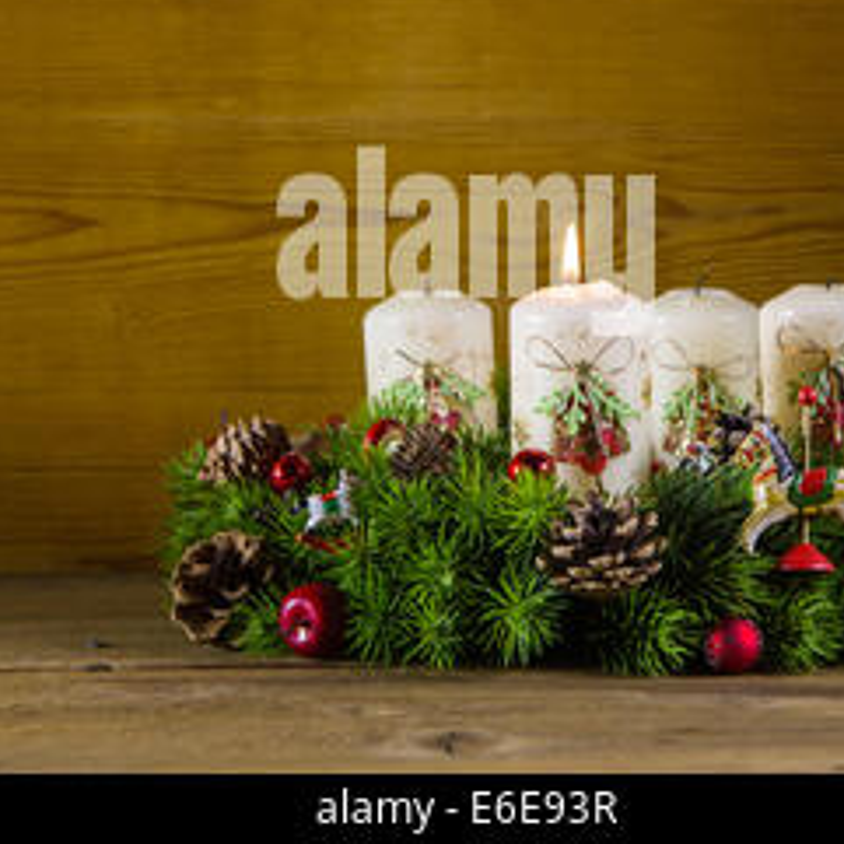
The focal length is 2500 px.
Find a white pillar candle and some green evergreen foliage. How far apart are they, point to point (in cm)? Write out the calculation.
White pillar candle: pixel (583, 379), depth ≈ 109.9 cm
Green evergreen foliage: pixel (520, 618), depth ≈ 105.8 cm
Gap in the image plane ≈ 10.3 cm
Depth gap = 109.9 - 105.8 = 4.1 cm
Total distance = sqrt(gap in the image plane^2 + depth gap^2) = sqrt(10.3^2 + 4.1^2) = 11.1 cm
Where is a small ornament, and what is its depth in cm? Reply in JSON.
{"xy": [803, 499], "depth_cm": 106.2}
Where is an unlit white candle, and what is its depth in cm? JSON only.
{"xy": [702, 355], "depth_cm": 117.1}
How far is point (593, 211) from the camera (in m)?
1.392
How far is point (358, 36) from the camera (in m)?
1.391
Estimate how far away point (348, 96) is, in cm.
139.1
